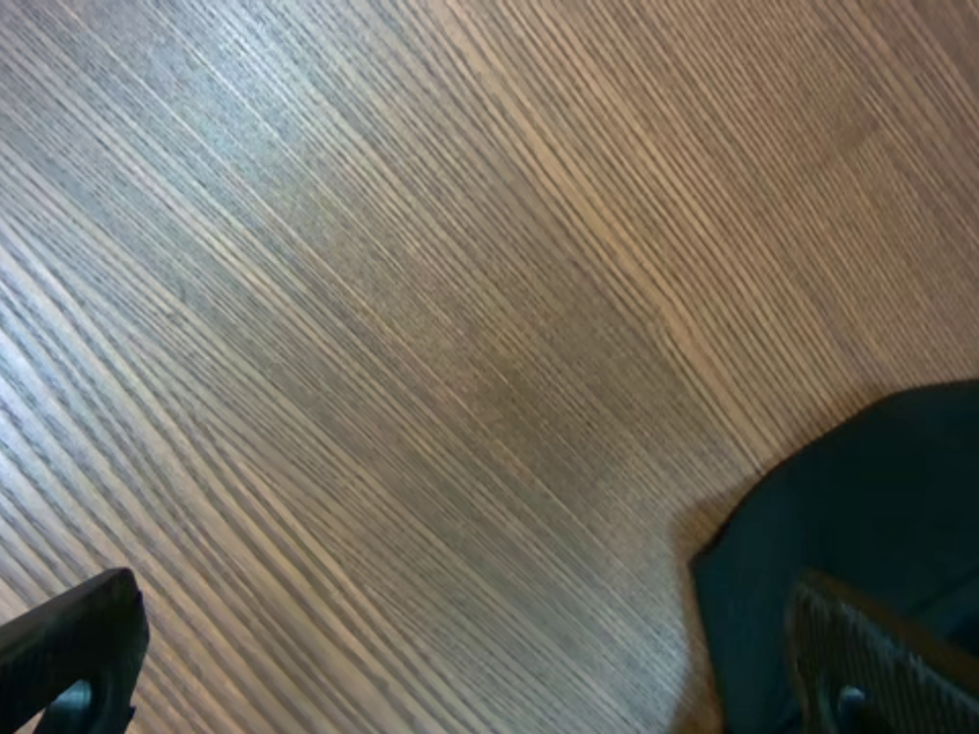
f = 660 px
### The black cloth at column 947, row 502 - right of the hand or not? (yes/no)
Yes.

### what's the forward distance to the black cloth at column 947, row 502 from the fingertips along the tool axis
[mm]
112

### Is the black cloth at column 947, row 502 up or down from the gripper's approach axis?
down

